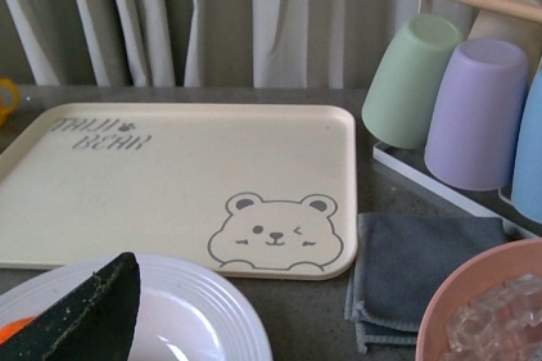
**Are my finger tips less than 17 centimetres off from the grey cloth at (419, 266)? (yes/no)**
no

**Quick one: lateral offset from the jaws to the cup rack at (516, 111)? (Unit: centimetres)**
right: 14 centimetres

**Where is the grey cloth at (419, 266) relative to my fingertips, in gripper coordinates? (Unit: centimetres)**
right: 8 centimetres, down: 20 centimetres, forward: 22 centimetres

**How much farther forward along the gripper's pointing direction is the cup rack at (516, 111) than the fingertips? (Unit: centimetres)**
27 centimetres

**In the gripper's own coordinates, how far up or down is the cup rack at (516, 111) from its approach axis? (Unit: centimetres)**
down: 9 centimetres

